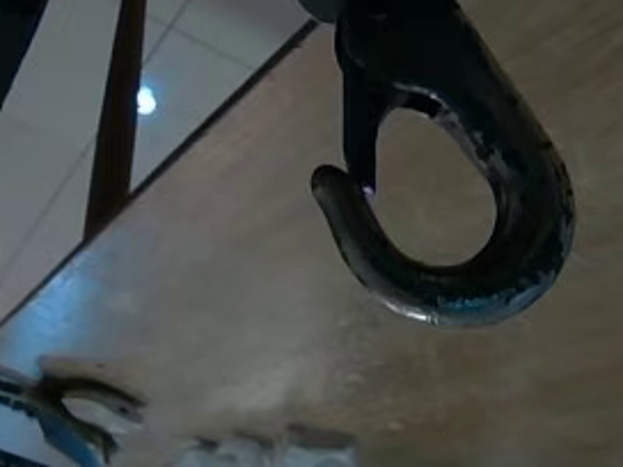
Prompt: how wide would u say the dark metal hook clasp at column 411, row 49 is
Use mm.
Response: ~23 millimeters

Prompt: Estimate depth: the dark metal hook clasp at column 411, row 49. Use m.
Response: ~0.087 meters

